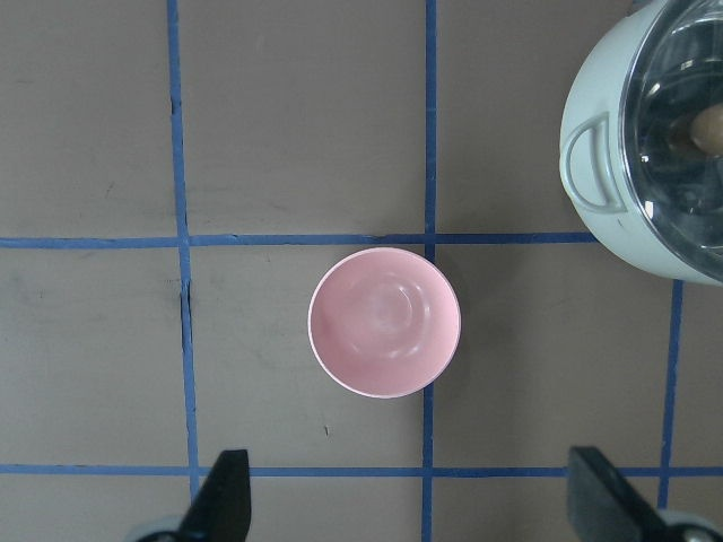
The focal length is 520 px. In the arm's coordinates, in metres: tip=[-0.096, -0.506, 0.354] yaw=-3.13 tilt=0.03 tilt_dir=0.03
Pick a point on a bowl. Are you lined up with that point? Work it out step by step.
Bowl: pixel (385, 321)
Where the gripper would land: (388, 294)
Gap right in the picture ≈ -0.003 m
Gap up in the picture ≈ -0.027 m
Picture right, in the arm's axes = (cos(yaw), sin(yaw)) = (cos(-3.13), sin(-3.13)) = (-1.000, -0.012)
Picture up, in the arm's axes = (-sin(yaw), cos(yaw)) = (0.012, -1.000)
Move = gap right · picture right + gap up · picture up = -0.003 · (-1.000, -0.012) + (-0.027) · (0.012, -1.000) = (0.003, 0.027) m
Target = tip + move = (-0.096, -0.506) + (0.003, 0.027) = (-0.093, -0.479) m
Length of the move = √(0.003² + 0.027²) = 0.027 m
Lined up (within 0.02 m)? 0.027 ≥ 0.02, so no
